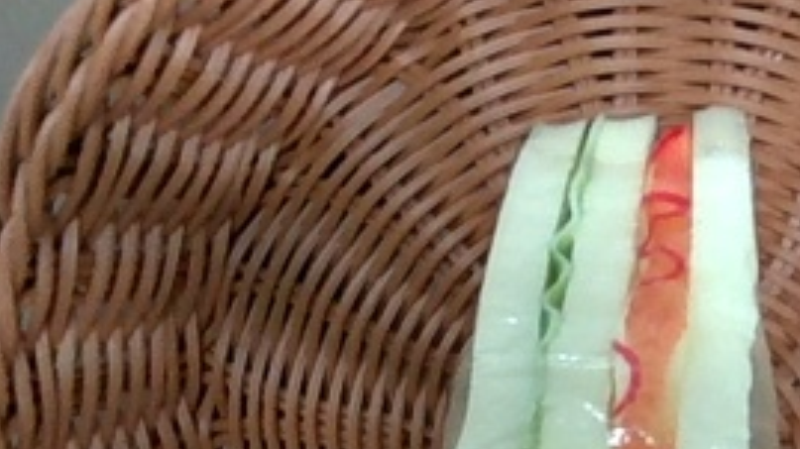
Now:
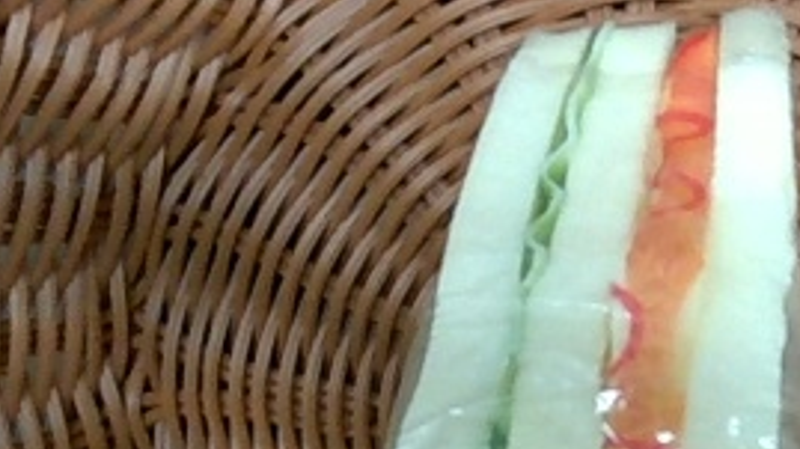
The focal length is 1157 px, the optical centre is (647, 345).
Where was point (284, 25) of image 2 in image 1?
[329, 115]
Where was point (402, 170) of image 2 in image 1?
[429, 235]
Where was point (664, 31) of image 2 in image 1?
[646, 123]
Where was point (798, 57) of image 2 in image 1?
[757, 142]
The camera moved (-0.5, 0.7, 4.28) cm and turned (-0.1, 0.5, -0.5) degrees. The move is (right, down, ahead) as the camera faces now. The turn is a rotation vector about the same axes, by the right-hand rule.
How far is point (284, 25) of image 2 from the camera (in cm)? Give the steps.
Match in image 1: (329, 115)
Lens distortion: small
With the camera's turn undone = (329, 115) rotated by (0.1, -0.5, 0.5) degrees = (320, 110)
Parallax in y = 110 - 25 = 85 px
Pixels from centre = 110 - 345 = -235 px
Depth = (focal length · move down - pixels from centre · move ahead) / parallax = (1157 · 0.7 - (-235) · 4.28) / 85 = (809.9 - (-1005.8)) / 85 = 1815.7 / 85 = 21.4 cm
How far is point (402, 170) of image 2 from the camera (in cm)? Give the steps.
Match in image 1: (429, 235)
Lens distortion: small
With the camera's turn undone = (429, 235) rotated by (0.1, -0.5, 0.5) degrees = (419, 231)
Parallax in y = 231 - 170 = 61 px
Pixels from centre = 231 - 345 = -114 px
Depth = (focal length · move down - pixels from centre · move ahead) / parallax = (1157 · 0.7 - (-114) · 4.28) / 61 = (809.9 - (-487.92)) / 61 = 1297.82 / 61 = 21.3 cm
